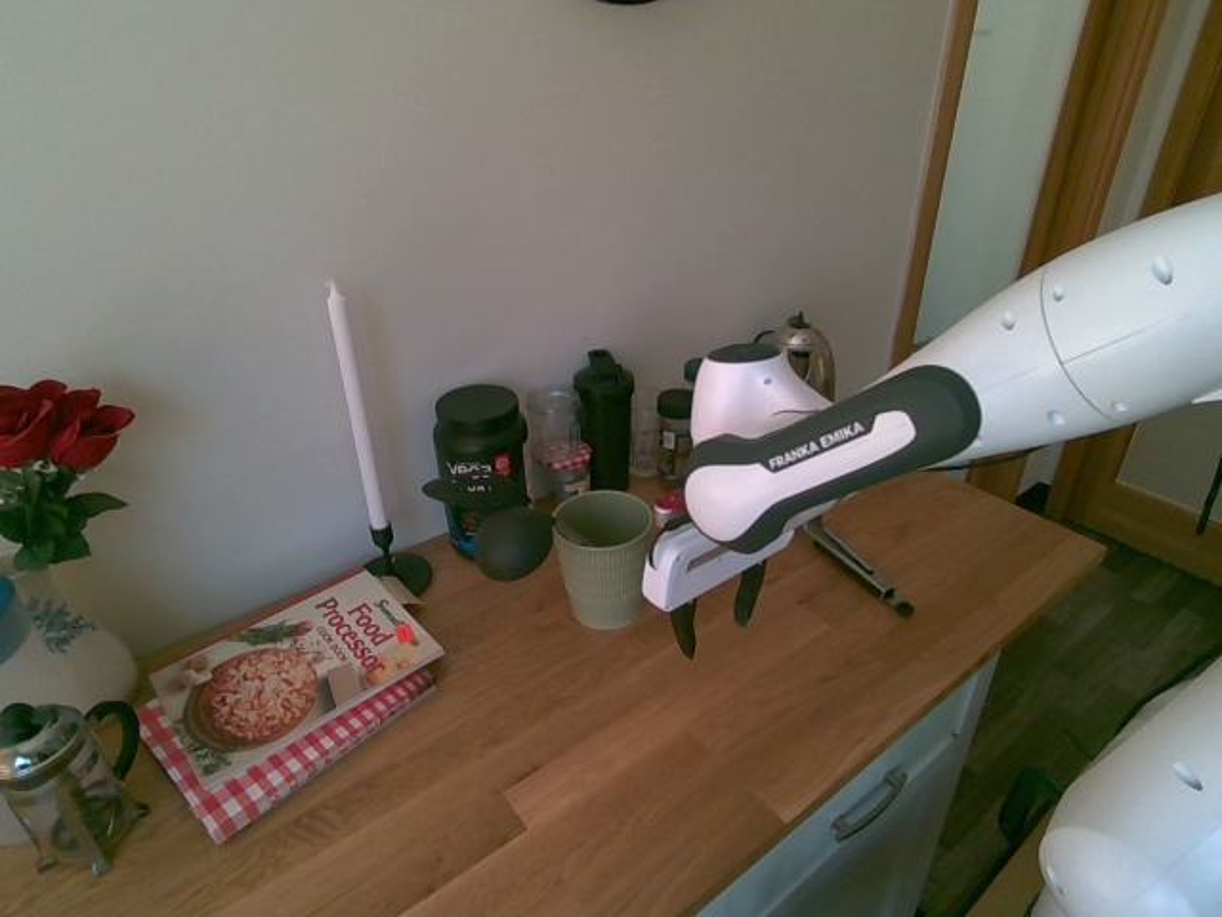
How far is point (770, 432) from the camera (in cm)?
62.2
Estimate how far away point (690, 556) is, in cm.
74.7
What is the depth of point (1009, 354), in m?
0.457
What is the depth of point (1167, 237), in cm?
39.5
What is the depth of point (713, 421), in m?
0.698
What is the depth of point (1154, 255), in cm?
39.7
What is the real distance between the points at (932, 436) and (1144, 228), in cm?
15.6
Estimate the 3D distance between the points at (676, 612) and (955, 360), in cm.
43.1
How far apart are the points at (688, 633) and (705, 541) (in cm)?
12.1
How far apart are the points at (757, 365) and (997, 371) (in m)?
0.237
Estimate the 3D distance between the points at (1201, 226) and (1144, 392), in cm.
8.9
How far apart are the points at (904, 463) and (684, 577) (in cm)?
30.9
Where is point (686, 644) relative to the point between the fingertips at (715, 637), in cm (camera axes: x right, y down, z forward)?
-3.7, -0.1, -4.1
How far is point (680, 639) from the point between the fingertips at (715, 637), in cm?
5.6
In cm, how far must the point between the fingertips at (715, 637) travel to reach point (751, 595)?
6.5
